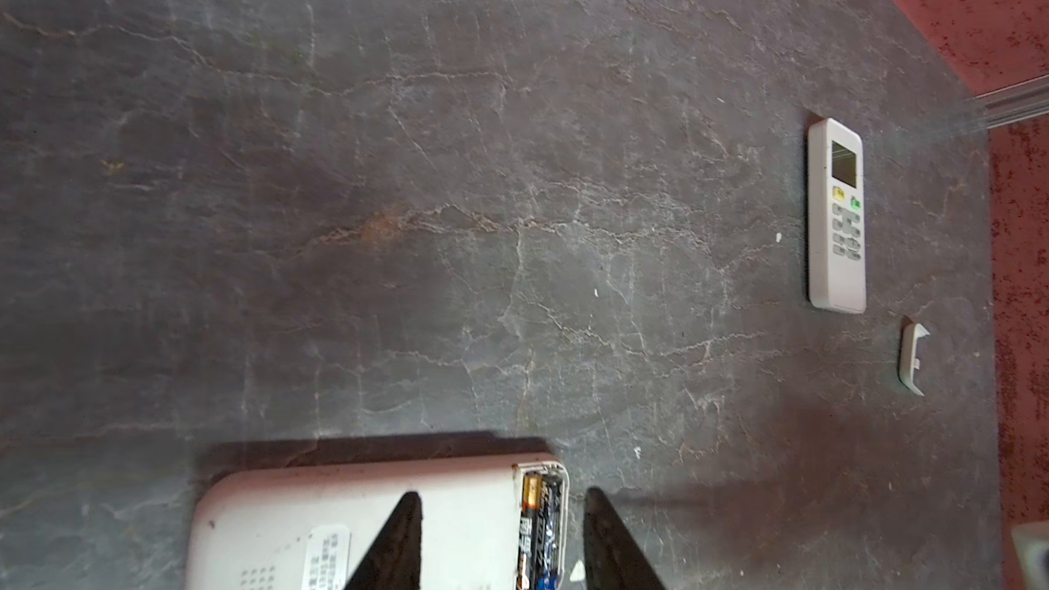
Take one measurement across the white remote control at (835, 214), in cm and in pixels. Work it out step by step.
Real span ≈ 13.2 cm
Edges: (835, 121), (837, 311)
Span in the image = √((837 - 835)² + (311 - 121)²) = 190 px
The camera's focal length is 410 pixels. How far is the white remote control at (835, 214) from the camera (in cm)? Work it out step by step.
Depth = focal length · real span / span in the image = 410 · 13.2 / 190 = 28.5 cm
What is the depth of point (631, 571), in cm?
6.9
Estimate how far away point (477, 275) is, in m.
0.177
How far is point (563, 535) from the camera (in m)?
0.175
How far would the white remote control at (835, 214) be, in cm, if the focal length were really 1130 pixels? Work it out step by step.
Depth = focal length · real span / span in the image = 1130 · 13.2 / 190 = 78.5 cm
